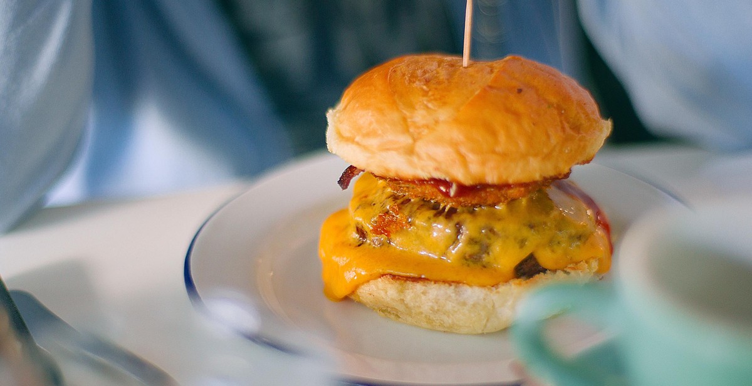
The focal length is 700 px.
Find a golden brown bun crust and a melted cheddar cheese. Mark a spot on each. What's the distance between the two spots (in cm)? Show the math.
Golden brown bun crust: pixel (466, 120), depth ≈ 25.6 cm
Melted cheddar cheese: pixel (454, 239), depth ≈ 27.5 cm
Gap in the image plane ≈ 4.4 cm
Depth gap = 27.5 - 25.6 = 1.9 cm
Total distance = √(gap in the image plane² + depth gap²) = √(4.4² + 1.9²) = 4.8 cm
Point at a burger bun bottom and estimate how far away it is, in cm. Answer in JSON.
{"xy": [458, 299], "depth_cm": 27.1}
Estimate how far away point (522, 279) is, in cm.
27.3
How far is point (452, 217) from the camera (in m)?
0.278
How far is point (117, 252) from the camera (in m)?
0.327
